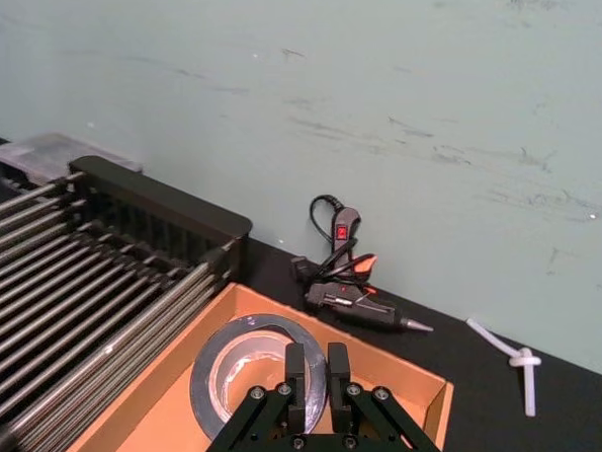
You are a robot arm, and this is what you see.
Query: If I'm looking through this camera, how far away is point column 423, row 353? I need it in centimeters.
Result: Approximately 36.9 centimeters
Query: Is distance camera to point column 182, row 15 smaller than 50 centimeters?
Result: Yes
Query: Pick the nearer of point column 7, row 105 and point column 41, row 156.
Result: Point column 41, row 156
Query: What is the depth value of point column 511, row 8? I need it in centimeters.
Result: Approximately 26.9 centimeters
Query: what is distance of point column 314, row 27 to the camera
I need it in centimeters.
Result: Approximately 33.5 centimeters
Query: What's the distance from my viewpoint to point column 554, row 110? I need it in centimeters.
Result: Approximately 28.5 centimeters
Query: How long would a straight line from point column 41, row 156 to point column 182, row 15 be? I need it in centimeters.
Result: Approximately 26.0 centimeters
